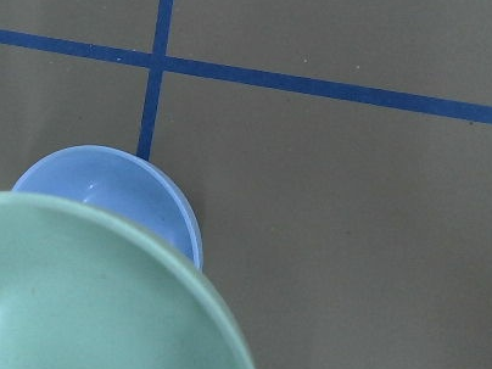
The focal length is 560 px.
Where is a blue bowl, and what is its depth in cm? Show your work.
Location: (108, 179)
Edges: (41, 159), (198, 225)
Size in the image = sqrt((198 - 41)^2 + (225 - 159)^2) = 170 px
Physical size: about 10.5 cm
Distance = focal length * physical size / size in the image = 560 * 10.5 / 170 = 34.6 cm
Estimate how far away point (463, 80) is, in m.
0.327
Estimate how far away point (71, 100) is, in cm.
39.8
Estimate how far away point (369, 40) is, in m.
0.341
